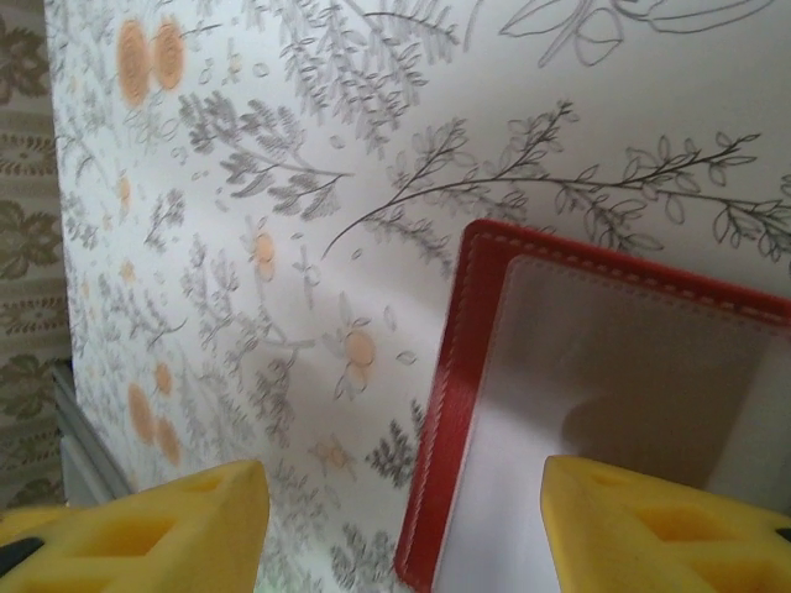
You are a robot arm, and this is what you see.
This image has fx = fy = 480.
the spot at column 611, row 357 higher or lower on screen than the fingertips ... higher
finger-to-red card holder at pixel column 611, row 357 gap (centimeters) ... 4.6
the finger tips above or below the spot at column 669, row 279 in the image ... below
